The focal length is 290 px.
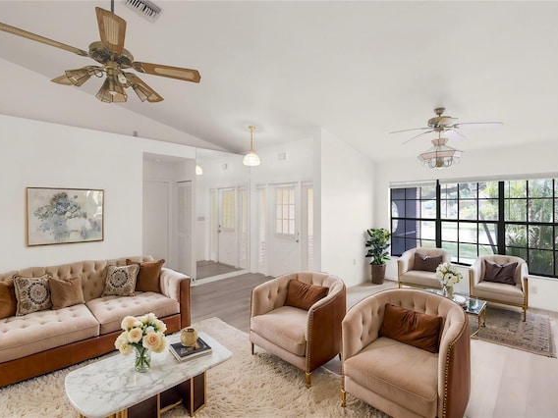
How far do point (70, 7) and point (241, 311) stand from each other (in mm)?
4123

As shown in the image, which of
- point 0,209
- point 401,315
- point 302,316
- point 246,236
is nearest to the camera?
point 401,315

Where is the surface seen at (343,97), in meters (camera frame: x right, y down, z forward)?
(0.85, -1.47, 3.84)

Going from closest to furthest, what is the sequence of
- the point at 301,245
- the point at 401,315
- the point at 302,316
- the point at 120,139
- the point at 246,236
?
the point at 401,315
the point at 302,316
the point at 120,139
the point at 301,245
the point at 246,236

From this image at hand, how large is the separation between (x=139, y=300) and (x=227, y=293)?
73.7 inches

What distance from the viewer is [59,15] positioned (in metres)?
3.17

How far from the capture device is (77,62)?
4091 mm

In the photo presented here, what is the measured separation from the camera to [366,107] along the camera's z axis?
3964mm

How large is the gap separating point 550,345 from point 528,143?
2961 millimetres

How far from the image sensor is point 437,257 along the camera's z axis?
5.06 meters

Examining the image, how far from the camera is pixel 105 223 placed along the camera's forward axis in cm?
453

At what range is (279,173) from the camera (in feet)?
20.6

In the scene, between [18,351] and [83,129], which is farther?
[83,129]

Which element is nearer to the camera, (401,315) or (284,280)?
(401,315)

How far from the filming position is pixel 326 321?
2727 millimetres

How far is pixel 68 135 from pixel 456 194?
6.44 metres

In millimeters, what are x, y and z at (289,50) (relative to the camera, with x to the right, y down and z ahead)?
(114, -1664, 3078)

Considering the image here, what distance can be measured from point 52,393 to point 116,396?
1114mm

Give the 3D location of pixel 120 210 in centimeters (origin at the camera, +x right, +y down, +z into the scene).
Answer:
(-247, 2, 469)

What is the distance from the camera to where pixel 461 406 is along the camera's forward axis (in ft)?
6.49

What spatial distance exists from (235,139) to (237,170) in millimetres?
1040

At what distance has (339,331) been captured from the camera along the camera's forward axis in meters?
2.91
